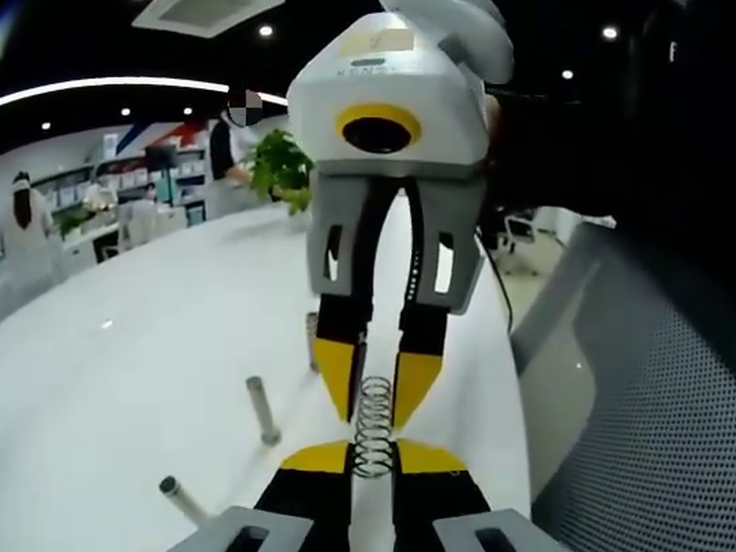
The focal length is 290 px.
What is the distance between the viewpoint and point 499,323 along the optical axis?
0.346 m

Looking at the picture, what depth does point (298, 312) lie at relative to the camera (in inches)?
14.91

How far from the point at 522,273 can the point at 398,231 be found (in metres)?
2.456

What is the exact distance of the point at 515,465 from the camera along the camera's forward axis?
15.3cm

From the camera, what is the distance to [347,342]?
5.39 inches

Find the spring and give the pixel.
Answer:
(376, 425)

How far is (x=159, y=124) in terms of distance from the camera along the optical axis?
3416 millimetres

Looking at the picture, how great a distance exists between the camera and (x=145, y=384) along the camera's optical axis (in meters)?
0.225

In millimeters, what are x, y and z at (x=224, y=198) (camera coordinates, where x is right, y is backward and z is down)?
(-815, -1484, -458)

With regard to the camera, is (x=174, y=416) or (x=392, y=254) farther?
(x=392, y=254)

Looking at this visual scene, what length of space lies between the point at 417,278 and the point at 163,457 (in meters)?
0.226

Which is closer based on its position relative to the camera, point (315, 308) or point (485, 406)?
point (485, 406)

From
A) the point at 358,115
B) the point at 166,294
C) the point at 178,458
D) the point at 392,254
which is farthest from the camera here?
the point at 392,254

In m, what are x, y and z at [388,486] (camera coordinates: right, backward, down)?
(0.012, -0.150, 0.133)

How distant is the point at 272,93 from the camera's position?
4183 millimetres

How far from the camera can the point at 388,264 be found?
1.871ft

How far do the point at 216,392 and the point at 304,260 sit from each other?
40.2 cm

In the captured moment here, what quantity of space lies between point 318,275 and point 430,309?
5.6cm
